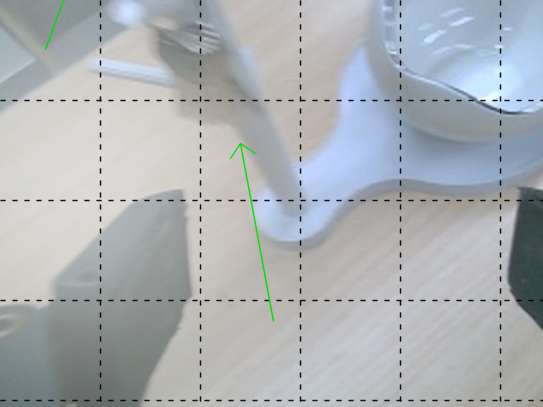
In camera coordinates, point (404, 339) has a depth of 27.2 centimetres.
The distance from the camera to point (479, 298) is 27.1 centimetres.
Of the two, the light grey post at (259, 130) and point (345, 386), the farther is point (345, 386).
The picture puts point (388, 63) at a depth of 25.5 centimetres.
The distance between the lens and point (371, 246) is 30.3 centimetres.
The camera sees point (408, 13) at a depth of 28.1 centimetres.
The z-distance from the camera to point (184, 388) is 29.5 centimetres.
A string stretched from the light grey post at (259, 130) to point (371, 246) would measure 11.9 centimetres.
